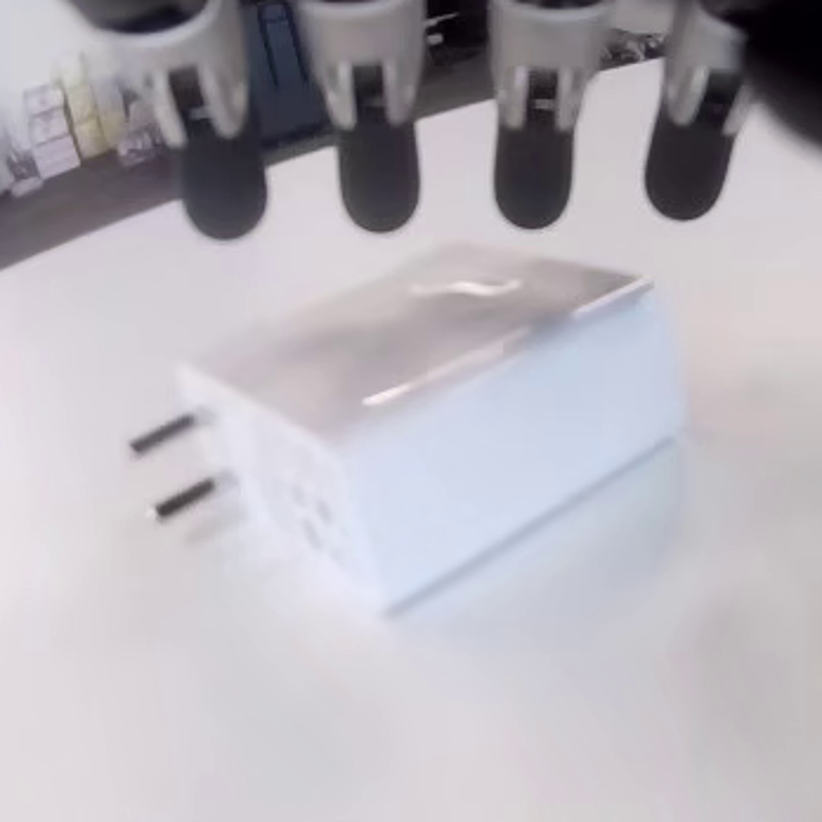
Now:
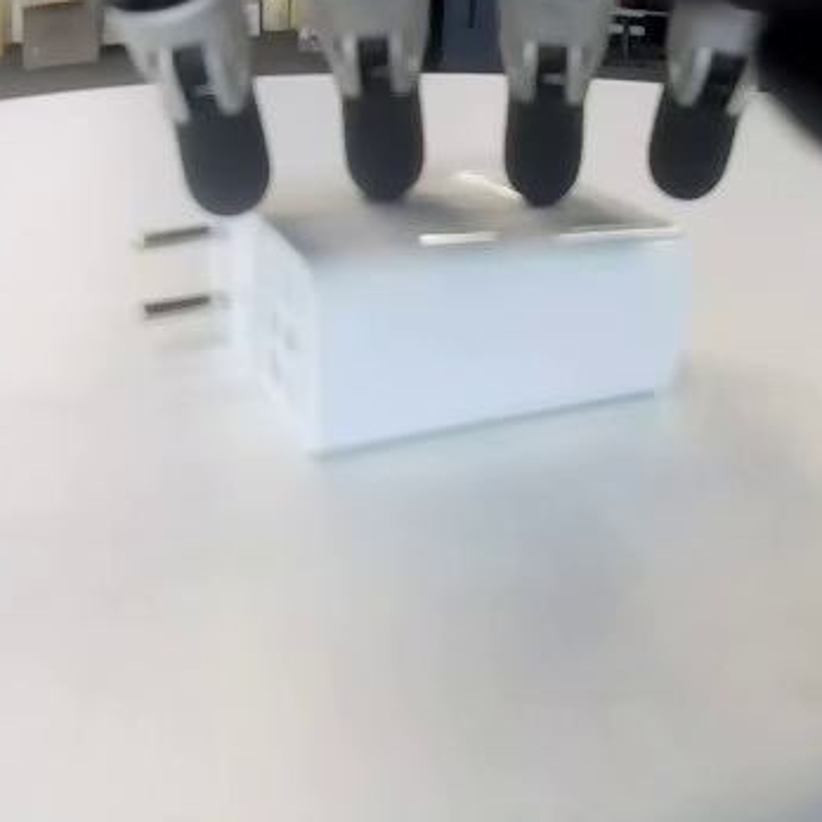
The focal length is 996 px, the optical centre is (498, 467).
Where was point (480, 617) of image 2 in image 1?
[609, 714]
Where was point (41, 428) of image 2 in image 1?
[97, 668]
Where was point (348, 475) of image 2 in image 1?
[420, 618]
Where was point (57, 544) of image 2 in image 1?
[176, 783]
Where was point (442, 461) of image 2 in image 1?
[500, 572]
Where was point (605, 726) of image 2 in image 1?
[765, 772]
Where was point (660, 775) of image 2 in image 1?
out of view
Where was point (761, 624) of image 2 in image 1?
out of view
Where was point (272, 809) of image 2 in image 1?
out of view
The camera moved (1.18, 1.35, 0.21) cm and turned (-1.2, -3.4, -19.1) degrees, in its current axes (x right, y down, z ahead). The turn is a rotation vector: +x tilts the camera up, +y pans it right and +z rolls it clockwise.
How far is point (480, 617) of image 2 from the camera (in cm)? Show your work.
In image 1: (609, 714)
Lens distortion: small
With the camera's turn undone = (609, 714) rotated by (1.2, 3.4, 19.1) degrees = (584, 726)
Parallax in y = 726 - 617 = 109 px
Pixels from centre = 726 - 467 = 259 px
Depth = (focal length * move down - pixels from centre * move ahead) / parallax = (996 * 1.35 - 259 * 0.21) / 109 = (1344.6 - 54.39) / 109 = 1290.21 / 109 = 11.8 cm
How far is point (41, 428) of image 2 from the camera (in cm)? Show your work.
In image 1: (97, 668)
Lens distortion: too large to triangulate
Depth ≈ 14.0 cm
